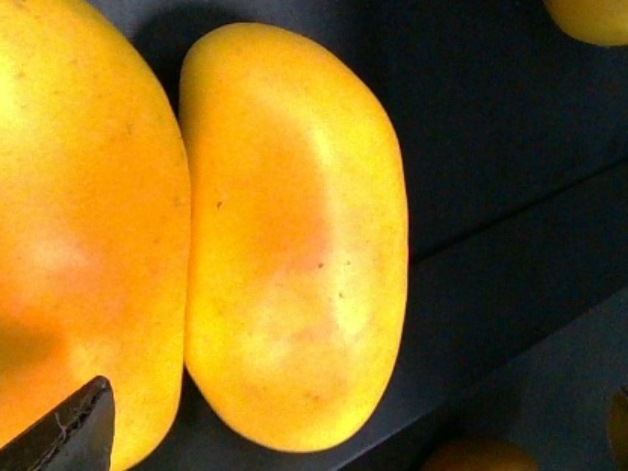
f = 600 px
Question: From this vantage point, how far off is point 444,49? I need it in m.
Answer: It's about 0.192 metres away.

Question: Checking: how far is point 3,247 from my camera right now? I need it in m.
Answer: 0.097 metres, roughly.

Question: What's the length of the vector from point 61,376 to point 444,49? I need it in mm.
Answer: ~147 millimetres

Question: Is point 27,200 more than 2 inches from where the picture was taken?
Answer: Yes.

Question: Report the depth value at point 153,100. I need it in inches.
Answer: 4.5 inches or so.

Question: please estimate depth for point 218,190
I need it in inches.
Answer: Point 218,190 sits about 5.1 inches away.

